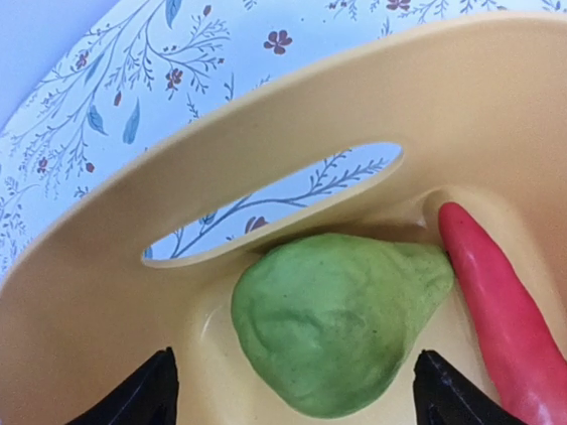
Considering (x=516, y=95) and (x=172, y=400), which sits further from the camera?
(x=172, y=400)

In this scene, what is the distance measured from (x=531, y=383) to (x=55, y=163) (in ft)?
1.064

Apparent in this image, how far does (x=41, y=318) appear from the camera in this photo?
0.083 m

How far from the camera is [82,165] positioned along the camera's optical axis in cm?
21.9

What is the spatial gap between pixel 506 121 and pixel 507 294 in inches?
2.95

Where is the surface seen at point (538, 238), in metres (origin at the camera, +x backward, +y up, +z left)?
(-0.119, -0.012, -0.108)

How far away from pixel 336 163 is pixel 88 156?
0.176m

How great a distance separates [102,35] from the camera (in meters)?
0.229

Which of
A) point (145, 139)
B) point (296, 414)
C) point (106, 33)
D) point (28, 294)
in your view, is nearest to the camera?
point (28, 294)

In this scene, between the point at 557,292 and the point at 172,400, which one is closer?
the point at 172,400

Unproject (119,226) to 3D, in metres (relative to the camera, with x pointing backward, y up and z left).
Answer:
(-0.073, -0.003, 0.038)

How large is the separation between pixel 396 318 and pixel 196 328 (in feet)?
0.355

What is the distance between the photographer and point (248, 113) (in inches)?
2.13

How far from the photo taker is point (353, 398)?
0.315ft

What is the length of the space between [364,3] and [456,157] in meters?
0.126

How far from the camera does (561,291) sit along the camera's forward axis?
0.112 meters

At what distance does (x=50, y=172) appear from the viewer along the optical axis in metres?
0.232

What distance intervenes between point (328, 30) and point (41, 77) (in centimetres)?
26.8

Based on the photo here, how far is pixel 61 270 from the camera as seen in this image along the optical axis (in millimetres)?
76

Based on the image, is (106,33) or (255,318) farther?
(106,33)

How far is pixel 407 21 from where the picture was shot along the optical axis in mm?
160

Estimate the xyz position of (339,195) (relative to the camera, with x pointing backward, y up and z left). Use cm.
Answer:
(-10.5, 0.5, -1.7)

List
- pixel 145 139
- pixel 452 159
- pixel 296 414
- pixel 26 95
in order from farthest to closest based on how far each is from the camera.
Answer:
pixel 26 95, pixel 145 139, pixel 296 414, pixel 452 159
